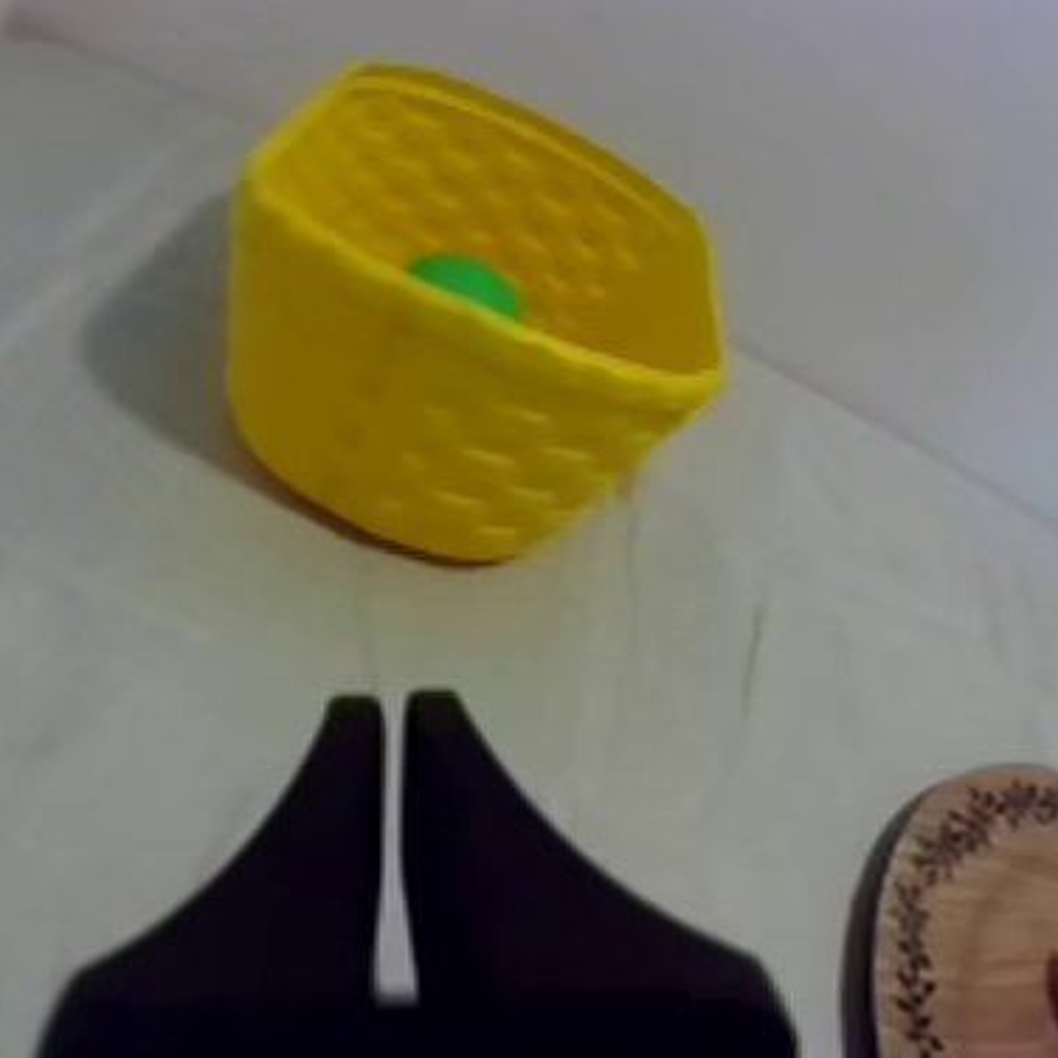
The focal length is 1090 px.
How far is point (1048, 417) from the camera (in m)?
0.63
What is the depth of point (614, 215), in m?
0.52
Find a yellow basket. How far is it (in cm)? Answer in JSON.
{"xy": [443, 417], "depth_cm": 38.3}
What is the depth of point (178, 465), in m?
0.44
